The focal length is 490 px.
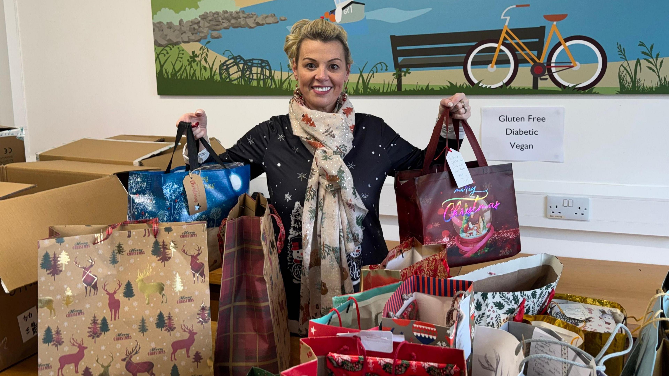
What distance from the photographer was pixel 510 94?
75.5 inches

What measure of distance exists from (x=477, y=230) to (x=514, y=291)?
30cm

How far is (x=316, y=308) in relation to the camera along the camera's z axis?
1310 mm

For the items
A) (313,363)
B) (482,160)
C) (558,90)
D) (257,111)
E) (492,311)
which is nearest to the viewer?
(313,363)

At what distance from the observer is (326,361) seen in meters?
0.77

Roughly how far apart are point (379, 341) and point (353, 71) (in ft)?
5.12

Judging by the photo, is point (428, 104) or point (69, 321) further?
point (428, 104)

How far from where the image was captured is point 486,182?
4.30 ft

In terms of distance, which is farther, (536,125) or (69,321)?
(536,125)

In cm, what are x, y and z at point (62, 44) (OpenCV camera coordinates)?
(-151, -79, 274)

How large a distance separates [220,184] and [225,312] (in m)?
0.33

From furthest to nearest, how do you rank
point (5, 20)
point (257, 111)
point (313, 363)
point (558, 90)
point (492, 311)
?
point (5, 20) → point (257, 111) → point (558, 90) → point (492, 311) → point (313, 363)

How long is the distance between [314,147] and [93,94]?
1.94 m

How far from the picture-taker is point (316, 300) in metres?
1.31

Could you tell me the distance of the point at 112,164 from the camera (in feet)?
5.49

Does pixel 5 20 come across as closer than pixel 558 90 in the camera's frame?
No

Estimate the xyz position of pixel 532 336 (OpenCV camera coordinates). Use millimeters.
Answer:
(327, 245, 814)

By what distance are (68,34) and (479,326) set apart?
2760 millimetres

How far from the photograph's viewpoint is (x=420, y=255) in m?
1.07

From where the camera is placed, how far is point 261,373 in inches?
31.0

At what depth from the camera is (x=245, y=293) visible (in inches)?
42.3

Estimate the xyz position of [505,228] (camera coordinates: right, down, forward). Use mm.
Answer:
(466, 111, 1344)

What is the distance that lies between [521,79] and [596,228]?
63 centimetres
